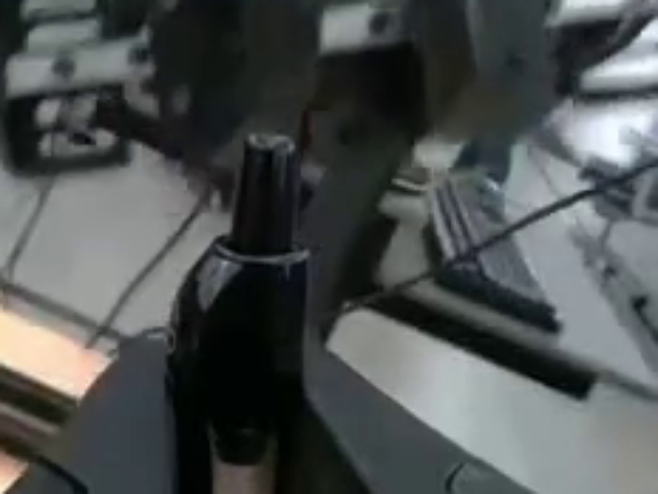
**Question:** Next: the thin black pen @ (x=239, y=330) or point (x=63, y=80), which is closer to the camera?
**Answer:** the thin black pen @ (x=239, y=330)

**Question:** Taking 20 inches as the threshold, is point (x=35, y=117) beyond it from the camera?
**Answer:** no

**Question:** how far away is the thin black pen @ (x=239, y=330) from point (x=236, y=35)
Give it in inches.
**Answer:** 4.9 inches

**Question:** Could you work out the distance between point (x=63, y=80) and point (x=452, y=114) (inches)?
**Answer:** 3.7 inches

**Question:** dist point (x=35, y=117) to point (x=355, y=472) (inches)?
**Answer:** 7.1 inches

